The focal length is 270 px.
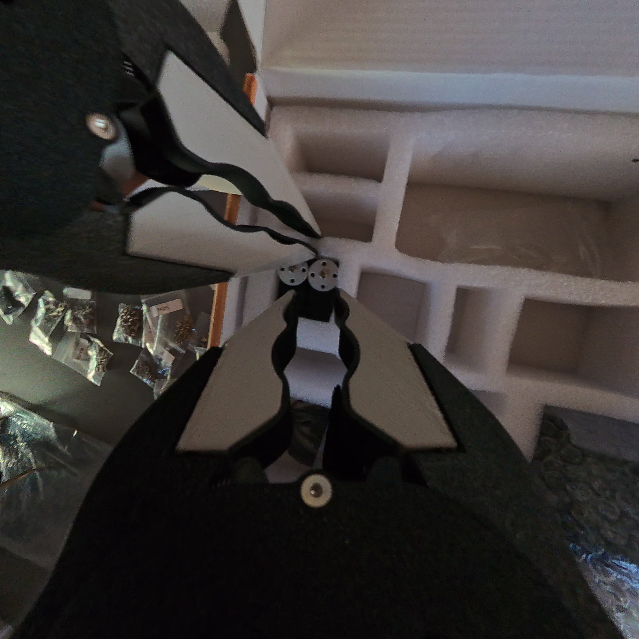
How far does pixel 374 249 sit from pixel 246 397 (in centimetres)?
11.8

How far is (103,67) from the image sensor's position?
0.070 metres

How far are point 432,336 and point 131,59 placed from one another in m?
0.167

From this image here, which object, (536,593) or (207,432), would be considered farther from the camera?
(207,432)

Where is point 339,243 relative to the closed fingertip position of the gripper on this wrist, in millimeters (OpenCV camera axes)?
(13, -31, 11)

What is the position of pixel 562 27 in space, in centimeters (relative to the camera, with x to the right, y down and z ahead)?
(10.9, -13.0, 12.0)

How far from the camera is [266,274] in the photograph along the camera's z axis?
0.173 m

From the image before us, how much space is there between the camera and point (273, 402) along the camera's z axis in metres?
0.074

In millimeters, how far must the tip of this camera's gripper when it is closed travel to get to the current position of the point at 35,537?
449

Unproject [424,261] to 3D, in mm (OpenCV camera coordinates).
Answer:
(61, -33, 155)

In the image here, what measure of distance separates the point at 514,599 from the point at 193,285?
12.0 cm

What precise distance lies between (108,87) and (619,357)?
25.7 centimetres

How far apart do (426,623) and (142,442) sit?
0.064 metres

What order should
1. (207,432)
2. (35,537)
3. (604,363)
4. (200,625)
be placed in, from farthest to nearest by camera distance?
(35,537) > (604,363) > (207,432) > (200,625)

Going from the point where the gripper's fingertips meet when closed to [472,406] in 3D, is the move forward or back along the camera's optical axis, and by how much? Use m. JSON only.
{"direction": "back", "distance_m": 0.080}

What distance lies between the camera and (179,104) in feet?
0.288

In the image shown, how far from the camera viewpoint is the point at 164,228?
9.3 cm

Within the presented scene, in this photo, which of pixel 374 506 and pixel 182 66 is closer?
pixel 374 506

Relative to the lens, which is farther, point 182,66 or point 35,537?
point 35,537

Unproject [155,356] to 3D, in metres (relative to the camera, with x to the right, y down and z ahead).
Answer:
(-0.162, 0.037, 0.264)

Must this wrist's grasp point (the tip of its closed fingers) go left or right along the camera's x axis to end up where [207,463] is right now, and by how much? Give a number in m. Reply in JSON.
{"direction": "left", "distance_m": 0.024}

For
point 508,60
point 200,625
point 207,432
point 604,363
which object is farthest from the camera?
point 604,363

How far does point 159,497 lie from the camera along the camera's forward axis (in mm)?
54

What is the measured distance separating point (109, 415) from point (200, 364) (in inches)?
10.93

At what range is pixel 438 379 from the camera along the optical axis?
0.081 metres

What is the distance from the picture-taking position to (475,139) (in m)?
0.150

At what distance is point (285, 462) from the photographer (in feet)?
0.776
